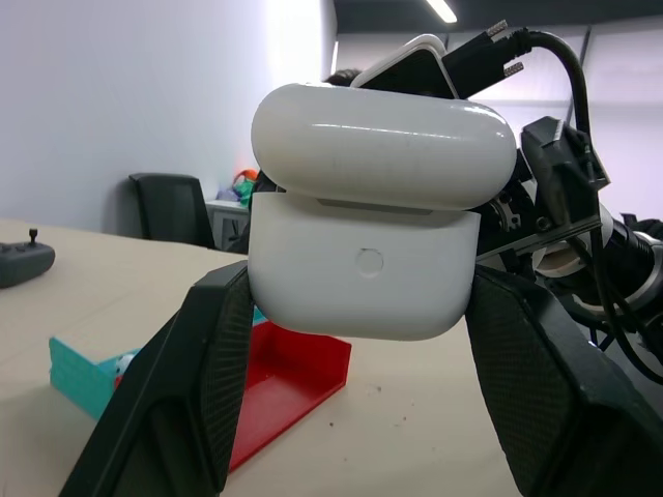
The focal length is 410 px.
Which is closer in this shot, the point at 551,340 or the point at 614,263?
the point at 551,340

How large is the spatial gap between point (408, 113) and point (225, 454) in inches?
2.78

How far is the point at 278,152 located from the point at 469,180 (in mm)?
36

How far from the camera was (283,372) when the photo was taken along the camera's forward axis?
0.36 metres

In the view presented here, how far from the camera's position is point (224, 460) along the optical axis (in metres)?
0.07

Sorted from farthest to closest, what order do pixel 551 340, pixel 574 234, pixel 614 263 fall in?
pixel 614 263 > pixel 574 234 > pixel 551 340

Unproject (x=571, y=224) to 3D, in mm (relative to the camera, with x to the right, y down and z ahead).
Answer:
(83, -9, 139)

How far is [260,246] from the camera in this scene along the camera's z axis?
0.09 m

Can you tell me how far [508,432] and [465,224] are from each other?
4.1 cm

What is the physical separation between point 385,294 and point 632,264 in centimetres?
27.0

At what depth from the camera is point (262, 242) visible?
90 mm

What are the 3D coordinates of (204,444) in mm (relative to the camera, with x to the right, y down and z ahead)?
(-20, 31, 64)

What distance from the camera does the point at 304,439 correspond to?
288 mm

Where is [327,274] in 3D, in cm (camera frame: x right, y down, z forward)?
(-0.1, 0.5, 8.6)

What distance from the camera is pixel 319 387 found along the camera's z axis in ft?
1.14

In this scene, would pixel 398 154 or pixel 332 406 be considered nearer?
pixel 398 154

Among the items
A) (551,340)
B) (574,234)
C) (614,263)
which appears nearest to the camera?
(551,340)

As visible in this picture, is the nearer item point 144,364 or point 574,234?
point 144,364

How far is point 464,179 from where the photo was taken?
7.7cm

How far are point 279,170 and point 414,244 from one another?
32 millimetres

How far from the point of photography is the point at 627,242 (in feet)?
0.90

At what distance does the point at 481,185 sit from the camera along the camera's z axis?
0.08 metres

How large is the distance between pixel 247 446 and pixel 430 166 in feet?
0.82
